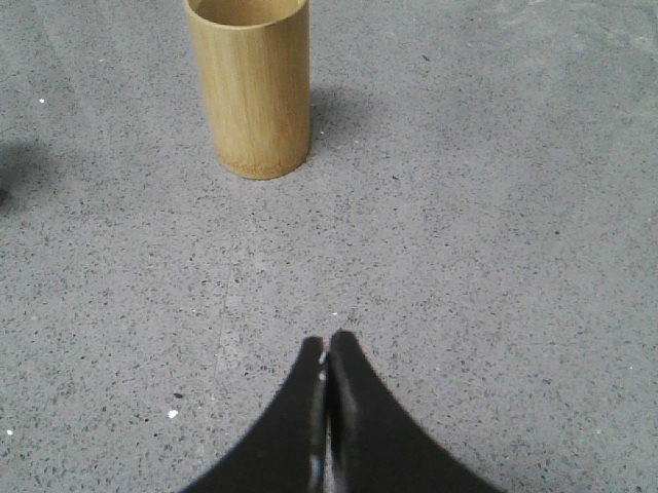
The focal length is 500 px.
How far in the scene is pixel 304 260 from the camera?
0.36m

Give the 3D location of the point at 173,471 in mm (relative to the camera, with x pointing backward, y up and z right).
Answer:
(-270, -126, -81)

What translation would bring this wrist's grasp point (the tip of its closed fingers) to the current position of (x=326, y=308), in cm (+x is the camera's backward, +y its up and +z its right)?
(-21.6, -1.7, -0.2)

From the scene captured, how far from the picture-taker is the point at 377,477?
64 mm

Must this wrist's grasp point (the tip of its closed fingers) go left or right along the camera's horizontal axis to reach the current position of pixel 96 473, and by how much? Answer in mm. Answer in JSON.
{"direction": "left", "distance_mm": 124}

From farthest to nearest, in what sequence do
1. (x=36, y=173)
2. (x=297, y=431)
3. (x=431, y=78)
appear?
(x=431, y=78), (x=36, y=173), (x=297, y=431)

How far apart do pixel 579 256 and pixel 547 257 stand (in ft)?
0.07

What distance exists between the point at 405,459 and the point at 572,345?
11.48 inches

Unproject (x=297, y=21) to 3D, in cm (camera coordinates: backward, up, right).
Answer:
(-32.4, 13.6, -1.8)

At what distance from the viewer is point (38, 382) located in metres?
0.30

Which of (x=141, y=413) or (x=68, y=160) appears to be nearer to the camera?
(x=141, y=413)

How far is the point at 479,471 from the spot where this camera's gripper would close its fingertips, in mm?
199

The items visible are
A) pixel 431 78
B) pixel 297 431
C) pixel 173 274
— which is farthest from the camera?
pixel 431 78

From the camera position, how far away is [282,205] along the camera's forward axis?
0.39 m

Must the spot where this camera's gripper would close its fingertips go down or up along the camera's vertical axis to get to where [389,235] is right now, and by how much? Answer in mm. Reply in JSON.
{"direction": "up", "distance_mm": 31}

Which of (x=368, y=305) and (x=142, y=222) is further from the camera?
(x=142, y=222)

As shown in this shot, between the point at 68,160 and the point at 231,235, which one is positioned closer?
the point at 231,235

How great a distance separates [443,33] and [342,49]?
11.4cm

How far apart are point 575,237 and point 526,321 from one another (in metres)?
0.09

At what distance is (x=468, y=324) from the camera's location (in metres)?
0.33

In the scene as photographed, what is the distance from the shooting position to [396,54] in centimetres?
51.9

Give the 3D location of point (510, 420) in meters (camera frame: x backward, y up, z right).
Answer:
(-0.289, -0.105, 0.105)

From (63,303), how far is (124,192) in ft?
0.33

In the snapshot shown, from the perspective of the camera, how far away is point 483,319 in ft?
1.08

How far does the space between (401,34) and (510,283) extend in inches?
12.57

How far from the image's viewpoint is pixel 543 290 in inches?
13.53

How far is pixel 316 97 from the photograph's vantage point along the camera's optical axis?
1.558ft
